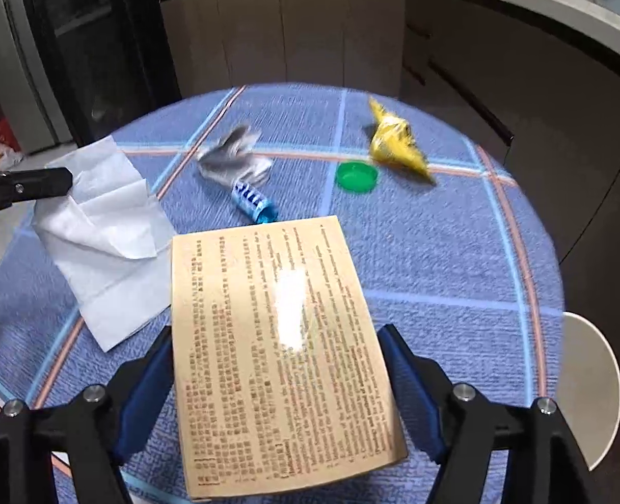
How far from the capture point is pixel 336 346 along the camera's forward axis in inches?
4.10

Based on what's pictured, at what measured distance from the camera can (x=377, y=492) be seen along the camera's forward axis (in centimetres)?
12.2

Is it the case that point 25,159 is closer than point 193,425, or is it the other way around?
point 193,425

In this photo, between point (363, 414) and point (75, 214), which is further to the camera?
point (75, 214)

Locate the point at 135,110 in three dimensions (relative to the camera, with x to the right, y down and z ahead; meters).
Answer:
(-0.900, -0.743, 1.333)

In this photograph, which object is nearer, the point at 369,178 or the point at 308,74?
the point at 369,178

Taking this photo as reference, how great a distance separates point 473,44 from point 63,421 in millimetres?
1156

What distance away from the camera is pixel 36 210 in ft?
0.478

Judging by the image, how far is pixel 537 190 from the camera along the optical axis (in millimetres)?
604

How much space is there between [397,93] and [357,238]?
168.9cm

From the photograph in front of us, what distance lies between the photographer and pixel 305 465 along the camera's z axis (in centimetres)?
7.9

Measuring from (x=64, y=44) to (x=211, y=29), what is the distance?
2.481 feet

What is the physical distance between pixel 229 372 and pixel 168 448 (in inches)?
3.68

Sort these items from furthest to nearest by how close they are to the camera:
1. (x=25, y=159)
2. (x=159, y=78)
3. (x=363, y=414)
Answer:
1. (x=25, y=159)
2. (x=159, y=78)
3. (x=363, y=414)

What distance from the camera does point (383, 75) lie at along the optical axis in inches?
59.16

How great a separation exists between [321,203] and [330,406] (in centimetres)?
18.9

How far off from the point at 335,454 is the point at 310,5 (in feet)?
5.546

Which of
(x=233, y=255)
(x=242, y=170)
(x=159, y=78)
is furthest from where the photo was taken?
(x=159, y=78)

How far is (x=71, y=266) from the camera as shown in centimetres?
16.4

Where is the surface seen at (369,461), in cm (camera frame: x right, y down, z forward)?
(2.0, 6.6, 8.2)

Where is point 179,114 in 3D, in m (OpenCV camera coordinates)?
(-0.180, -0.193, 0.382)

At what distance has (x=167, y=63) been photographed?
1.331 m

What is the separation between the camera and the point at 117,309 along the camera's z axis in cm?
17.7
